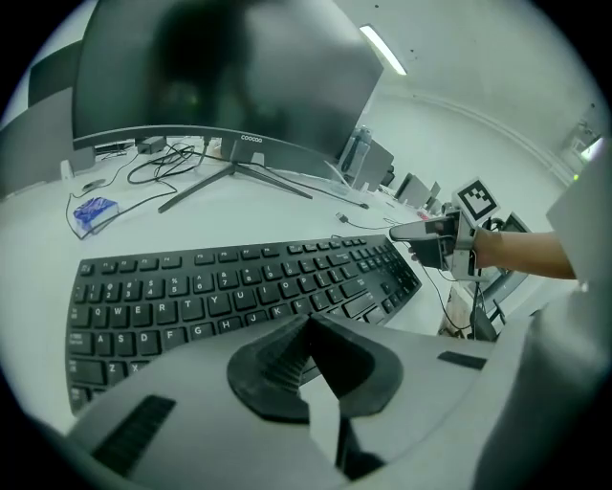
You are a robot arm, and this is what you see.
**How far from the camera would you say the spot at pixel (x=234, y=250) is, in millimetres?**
~132 mm.

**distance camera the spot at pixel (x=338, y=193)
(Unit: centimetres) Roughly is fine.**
~53 cm.

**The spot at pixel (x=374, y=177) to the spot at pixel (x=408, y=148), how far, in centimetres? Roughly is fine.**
~300 cm.

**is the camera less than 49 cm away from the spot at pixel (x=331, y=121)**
Yes.

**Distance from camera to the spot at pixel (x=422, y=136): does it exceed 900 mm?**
Yes.

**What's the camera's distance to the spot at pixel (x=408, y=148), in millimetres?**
~2402 mm.

